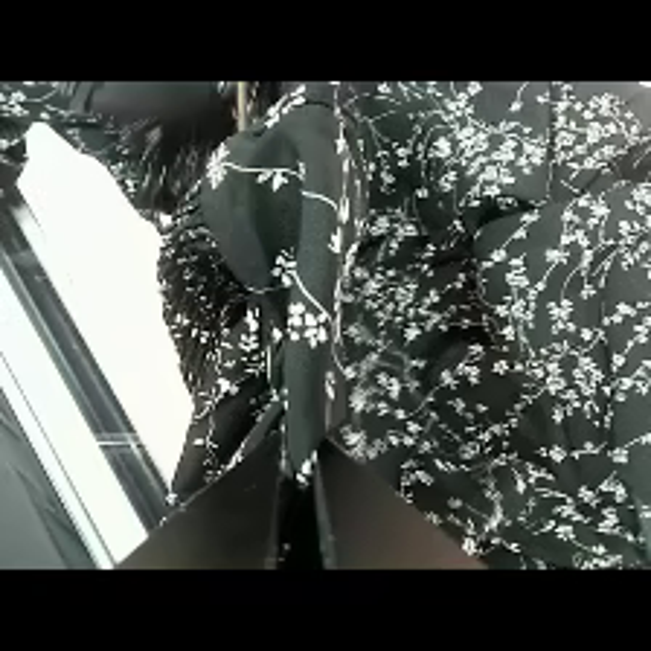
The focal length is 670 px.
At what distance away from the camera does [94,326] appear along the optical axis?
0.496 metres

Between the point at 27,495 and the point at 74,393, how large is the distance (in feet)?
0.260

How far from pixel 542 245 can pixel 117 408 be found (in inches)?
12.17

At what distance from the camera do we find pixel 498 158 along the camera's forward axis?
402 mm

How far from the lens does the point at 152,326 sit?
1.590ft

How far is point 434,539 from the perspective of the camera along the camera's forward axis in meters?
0.114

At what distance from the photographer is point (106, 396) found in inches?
19.41

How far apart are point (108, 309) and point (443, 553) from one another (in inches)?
16.56

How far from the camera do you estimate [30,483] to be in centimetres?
48.1

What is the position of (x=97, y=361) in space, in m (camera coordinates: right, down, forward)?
(-0.139, 0.000, 0.497)

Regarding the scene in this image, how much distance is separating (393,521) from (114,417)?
1.298ft

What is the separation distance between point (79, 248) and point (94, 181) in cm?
5.1

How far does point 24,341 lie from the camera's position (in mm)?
497

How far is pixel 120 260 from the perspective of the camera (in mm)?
491

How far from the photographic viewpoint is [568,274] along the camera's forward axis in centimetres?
39.8

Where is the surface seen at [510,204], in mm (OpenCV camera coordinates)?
(136, -95, 402)

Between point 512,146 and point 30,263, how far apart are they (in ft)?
1.147

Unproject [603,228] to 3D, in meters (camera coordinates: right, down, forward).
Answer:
(0.191, -0.080, 0.399)
